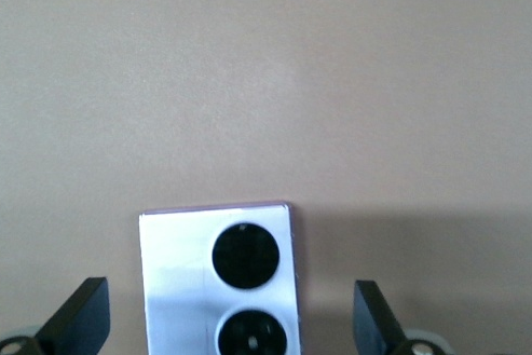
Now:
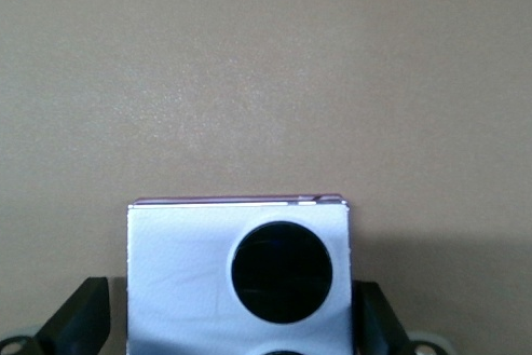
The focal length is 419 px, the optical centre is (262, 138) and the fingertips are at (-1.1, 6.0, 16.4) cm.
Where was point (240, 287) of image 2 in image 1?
[218, 268]
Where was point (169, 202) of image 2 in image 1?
[168, 211]
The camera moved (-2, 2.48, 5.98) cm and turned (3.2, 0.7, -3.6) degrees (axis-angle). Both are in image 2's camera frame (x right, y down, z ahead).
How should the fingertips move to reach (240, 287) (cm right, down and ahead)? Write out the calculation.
Match in image 1: (218, 268)
Lens distortion: small
With the camera's turn undone = (218, 268) rotated by (-3.2, -0.7, 3.6) degrees = (203, 291)
Parallax in x = 203 - 240 = -37 px
Pixels from centre = 203 - 262 = -59 px
Depth = (focal length * move right - pixels from centre * move ahead) / parallax = (419 * (-2) - (-59) * 5.98) / (-37) = (-838 - (-352.82)) / (-37) = -485.18 / (-37) = 13.1 cm
Right of the camera = (x - centre x) * depth / focal length = (240 - 262) * 13.1 / 419 = -0.7 cm
Down from the camera = (y - centre y) * depth / focal length = (287 - 138) * 13.1 / 419 = 4.7 cm
From the fingertips = (right, down, depth) - fingertips = (-0.7, 4.7, 13.1) - (-1.1, 6.0, 16.4) = (0.4, -1.3, -3.3) cm
Would closing now pinch that exact spot? maybe
